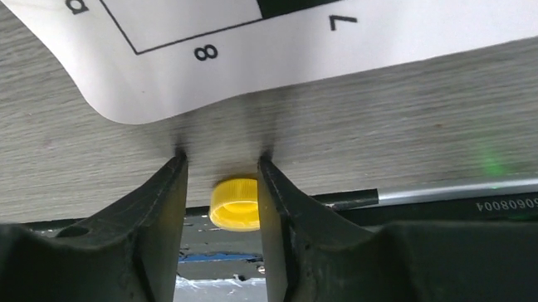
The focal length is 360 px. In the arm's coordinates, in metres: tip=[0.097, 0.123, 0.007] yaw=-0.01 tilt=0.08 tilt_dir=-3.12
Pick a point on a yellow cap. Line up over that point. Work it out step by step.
Yellow cap: pixel (234, 216)
Where the gripper would land: (220, 163)
Gap right in the image ≈ 0.006 m
Gap up in the image ≈ -0.029 m
Image right, in the arm's axes = (cos(yaw), sin(yaw)) = (cos(-0.01), sin(-0.01)) = (1.000, -0.010)
Image up, in the arm's axes = (-sin(yaw), cos(yaw)) = (0.010, 1.000)
Move = gap right × image right + gap up × image up = 0.006 × (1.000, -0.010) + (-0.029) × (0.010, 1.000) = (0.006, -0.029) m
New position = tip + move = (0.097, 0.123) + (0.006, -0.029) = (0.103, 0.094) m
Distance to move = √(0.006² + (-0.029)²) = 0.030 m
Already lined up (within 0.02 m)? 0.030 ≥ 0.02, so no
